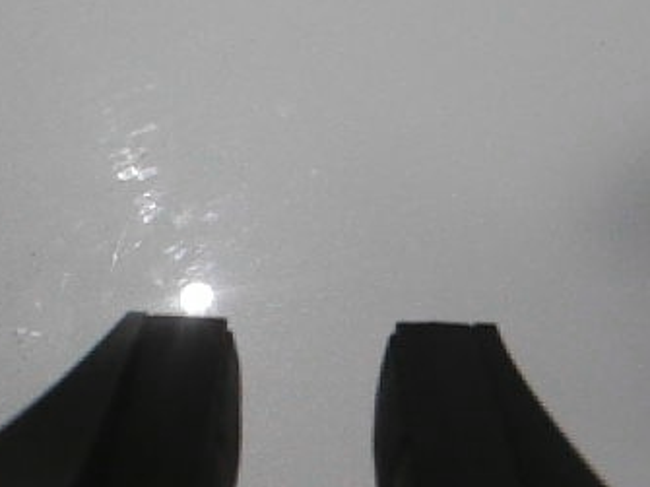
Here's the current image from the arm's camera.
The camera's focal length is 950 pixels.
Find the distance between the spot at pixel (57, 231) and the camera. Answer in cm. 43.0 centimeters
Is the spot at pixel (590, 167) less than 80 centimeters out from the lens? Yes
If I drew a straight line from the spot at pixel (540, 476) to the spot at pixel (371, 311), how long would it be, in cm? 32.3 centimeters
